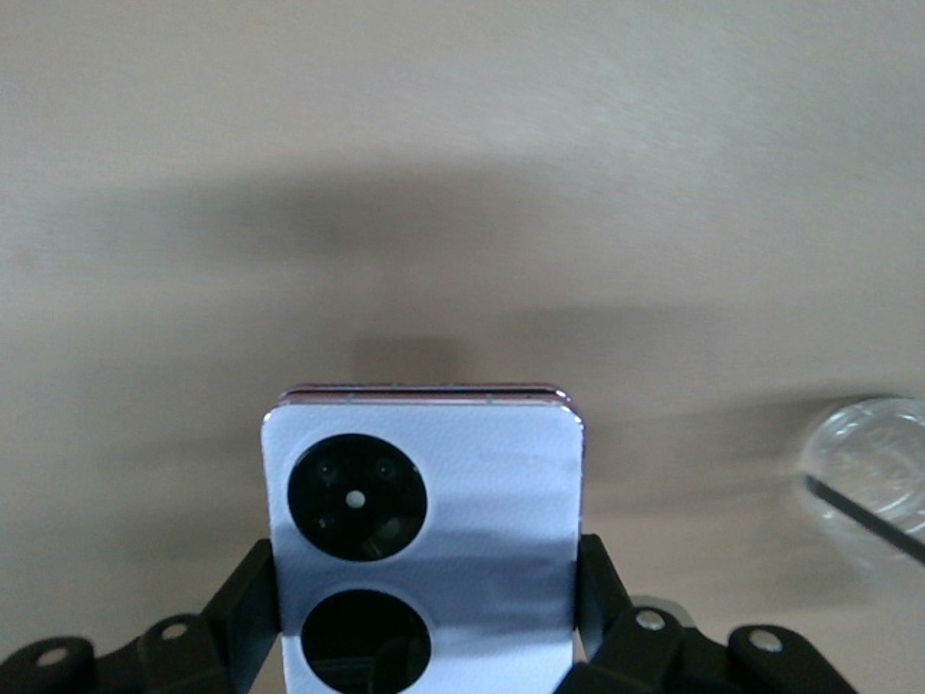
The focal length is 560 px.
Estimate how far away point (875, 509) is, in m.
0.227
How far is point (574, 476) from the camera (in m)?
0.127
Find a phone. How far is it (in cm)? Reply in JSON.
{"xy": [425, 502], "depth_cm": 12.9}
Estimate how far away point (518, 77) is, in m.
0.184
